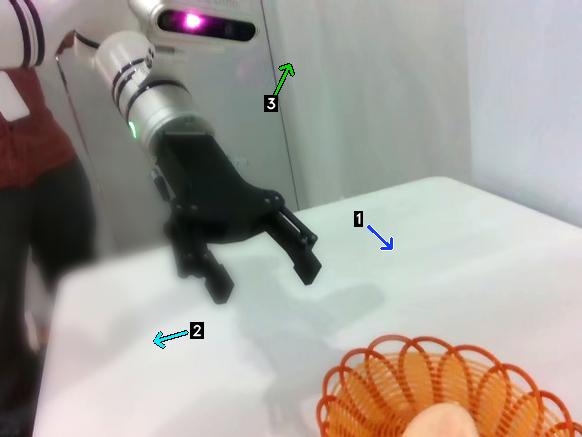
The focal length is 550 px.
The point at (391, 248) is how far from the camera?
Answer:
27.2 inches from the camera.
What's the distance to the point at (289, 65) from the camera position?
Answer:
It's 70.0 inches away.
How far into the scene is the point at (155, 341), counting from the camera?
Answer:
Depth: 22.2 inches.
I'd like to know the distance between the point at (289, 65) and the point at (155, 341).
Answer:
Just about 53.9 inches.
